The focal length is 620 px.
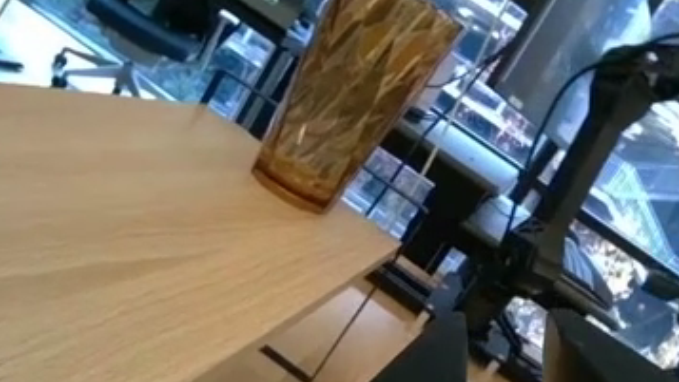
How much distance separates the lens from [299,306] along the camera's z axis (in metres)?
0.302

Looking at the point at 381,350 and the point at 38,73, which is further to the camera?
the point at 38,73

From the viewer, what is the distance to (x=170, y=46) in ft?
9.075

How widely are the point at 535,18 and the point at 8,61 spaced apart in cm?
283.8

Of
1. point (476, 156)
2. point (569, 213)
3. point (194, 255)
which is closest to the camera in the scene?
point (194, 255)

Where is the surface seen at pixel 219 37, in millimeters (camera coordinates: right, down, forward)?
(-495, -653, 2806)

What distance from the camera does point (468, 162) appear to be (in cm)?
112.9

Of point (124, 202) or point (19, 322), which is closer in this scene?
point (19, 322)

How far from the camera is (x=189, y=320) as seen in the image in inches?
9.66

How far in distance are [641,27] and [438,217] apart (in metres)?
0.769

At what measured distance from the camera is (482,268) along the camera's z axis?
77.7 cm

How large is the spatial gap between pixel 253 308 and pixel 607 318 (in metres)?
0.964

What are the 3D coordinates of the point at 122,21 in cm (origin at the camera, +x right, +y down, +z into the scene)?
(-86.3, -68.2, 273.4)

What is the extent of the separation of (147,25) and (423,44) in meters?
2.540

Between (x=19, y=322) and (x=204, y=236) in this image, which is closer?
(x=19, y=322)

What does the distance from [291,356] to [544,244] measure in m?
0.346

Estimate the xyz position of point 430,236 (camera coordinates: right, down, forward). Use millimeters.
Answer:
(164, 81, 1082)

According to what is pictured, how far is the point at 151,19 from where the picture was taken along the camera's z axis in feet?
9.004

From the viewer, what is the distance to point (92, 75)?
10.157ft

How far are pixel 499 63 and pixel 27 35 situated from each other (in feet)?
9.679

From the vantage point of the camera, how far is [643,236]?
303.9cm

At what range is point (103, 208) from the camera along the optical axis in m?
0.287

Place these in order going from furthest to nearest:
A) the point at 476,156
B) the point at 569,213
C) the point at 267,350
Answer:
the point at 476,156, the point at 569,213, the point at 267,350
